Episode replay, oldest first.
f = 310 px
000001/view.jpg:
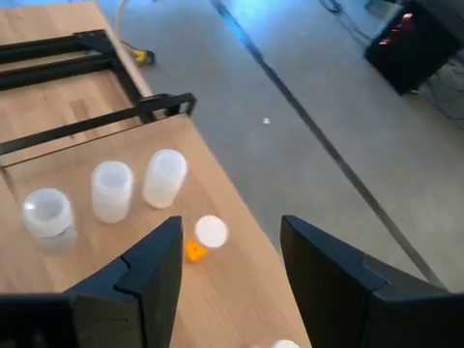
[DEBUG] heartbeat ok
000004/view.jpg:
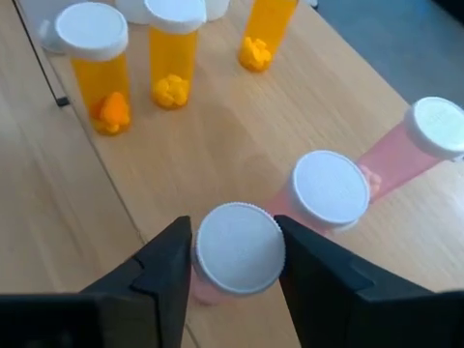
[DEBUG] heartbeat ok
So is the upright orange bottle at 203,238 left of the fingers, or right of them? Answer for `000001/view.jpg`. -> left
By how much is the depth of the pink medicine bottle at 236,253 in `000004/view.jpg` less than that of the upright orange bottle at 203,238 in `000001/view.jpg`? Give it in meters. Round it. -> 0.15 meters
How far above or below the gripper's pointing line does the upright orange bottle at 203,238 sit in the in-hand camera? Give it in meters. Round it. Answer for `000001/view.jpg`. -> 0.07 meters down
